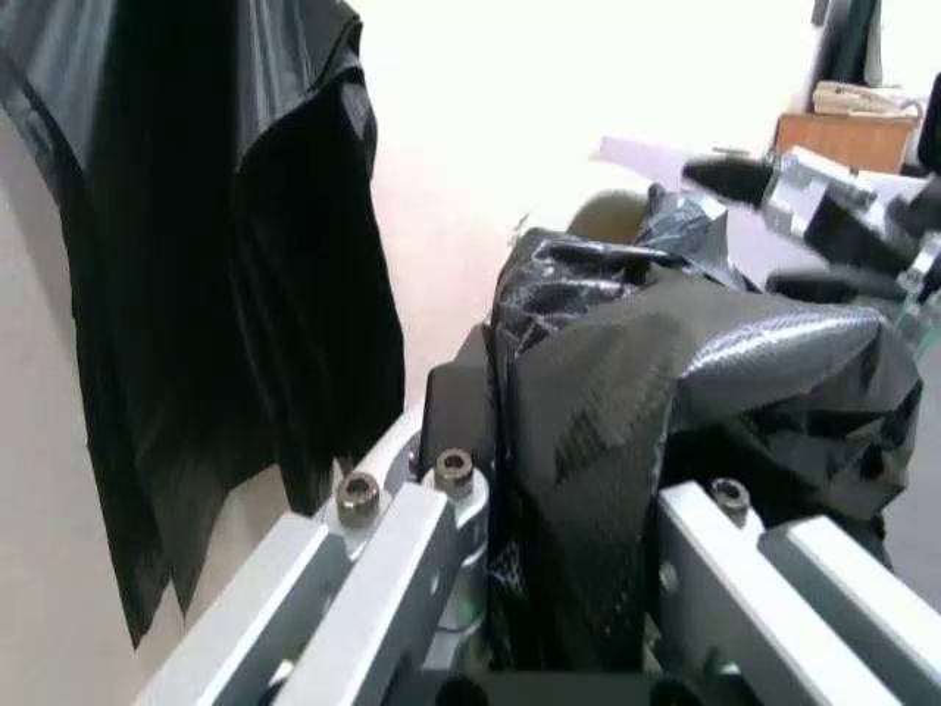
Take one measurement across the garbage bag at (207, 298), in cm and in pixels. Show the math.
True span ≈ 18.2 cm
Endpoints: (76, 319), (383, 270)
Span in pixels = √((383 − 76)² + (319 − 270)²) = 311 px
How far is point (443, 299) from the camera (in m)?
0.561
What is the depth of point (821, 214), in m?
0.298
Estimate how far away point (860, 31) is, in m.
1.177
